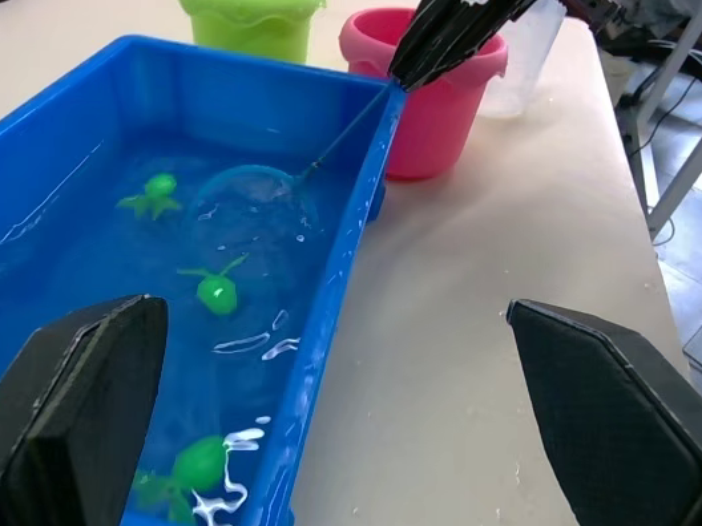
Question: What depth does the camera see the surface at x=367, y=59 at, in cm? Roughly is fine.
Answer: 35 centimetres

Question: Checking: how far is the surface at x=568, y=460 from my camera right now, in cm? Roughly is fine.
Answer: 8 centimetres

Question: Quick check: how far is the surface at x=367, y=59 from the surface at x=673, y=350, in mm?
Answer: 261 millimetres

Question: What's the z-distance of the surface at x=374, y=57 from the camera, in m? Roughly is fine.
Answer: 0.35 metres

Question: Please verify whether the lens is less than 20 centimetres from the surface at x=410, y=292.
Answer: No

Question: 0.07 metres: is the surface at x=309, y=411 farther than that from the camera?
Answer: Yes

